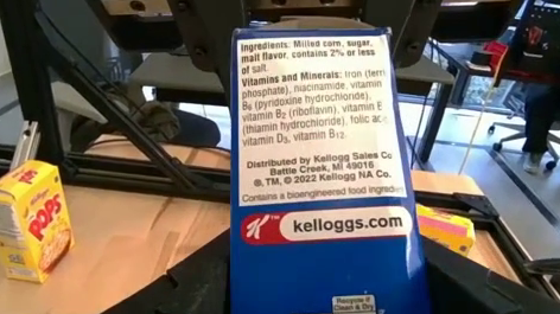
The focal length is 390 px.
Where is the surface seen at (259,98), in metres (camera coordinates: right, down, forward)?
(-0.005, -0.014, 0.091)

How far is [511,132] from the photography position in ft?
10.68

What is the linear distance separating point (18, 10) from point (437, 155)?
9.311 ft

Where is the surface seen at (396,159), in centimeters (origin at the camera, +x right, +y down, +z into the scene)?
(2.6, 0.1, 8.5)

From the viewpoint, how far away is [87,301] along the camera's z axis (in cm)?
43.5

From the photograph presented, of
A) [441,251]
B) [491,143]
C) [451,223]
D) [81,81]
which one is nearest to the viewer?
[441,251]

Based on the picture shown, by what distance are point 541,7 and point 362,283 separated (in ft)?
7.48

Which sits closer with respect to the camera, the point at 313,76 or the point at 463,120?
the point at 313,76

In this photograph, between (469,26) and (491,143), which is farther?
(491,143)

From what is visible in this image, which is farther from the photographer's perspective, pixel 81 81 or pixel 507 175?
pixel 507 175

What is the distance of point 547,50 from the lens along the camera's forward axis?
6.340 ft

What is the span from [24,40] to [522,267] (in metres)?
0.76

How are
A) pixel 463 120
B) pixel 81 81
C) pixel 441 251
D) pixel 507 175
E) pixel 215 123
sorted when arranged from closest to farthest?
pixel 441 251 → pixel 81 81 → pixel 215 123 → pixel 507 175 → pixel 463 120

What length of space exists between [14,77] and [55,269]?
0.27 m

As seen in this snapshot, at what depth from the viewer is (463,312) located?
6.6 cm

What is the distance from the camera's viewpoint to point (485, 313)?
59 millimetres

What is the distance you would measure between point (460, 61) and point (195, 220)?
2144 mm

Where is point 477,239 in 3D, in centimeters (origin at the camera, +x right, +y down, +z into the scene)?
(32.2, 13.5, 61.3)

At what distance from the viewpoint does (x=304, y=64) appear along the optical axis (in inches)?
3.68

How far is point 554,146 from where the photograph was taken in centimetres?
301.3

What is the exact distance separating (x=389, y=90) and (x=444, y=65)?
2.67 meters

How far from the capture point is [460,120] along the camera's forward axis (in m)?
3.52

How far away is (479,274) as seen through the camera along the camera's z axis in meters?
0.07
